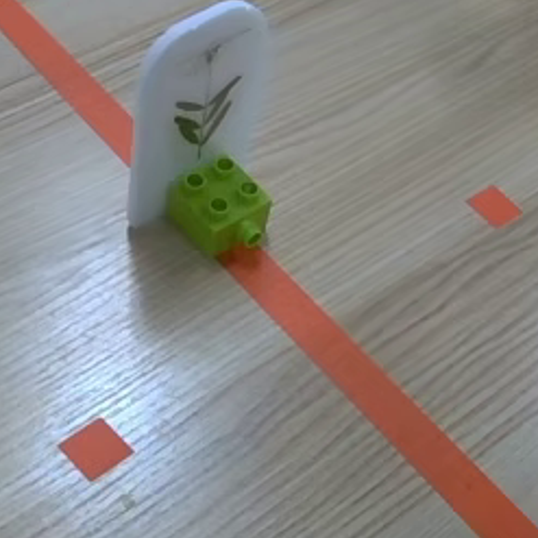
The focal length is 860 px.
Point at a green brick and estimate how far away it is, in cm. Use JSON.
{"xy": [221, 208], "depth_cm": 35.5}
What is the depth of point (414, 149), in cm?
40.5
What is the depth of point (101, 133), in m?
0.399
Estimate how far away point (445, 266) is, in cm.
36.9
